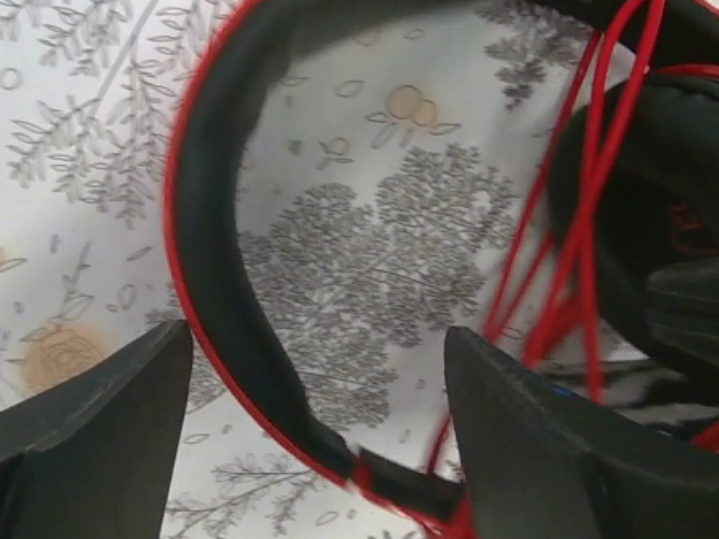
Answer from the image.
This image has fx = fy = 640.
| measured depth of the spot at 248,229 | 20cm |
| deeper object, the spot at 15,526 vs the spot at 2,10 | the spot at 2,10 |
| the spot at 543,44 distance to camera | 20cm |
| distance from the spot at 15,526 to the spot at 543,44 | 19cm |
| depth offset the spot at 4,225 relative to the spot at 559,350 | -4cm |
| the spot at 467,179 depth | 21cm |
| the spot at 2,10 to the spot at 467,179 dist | 15cm |
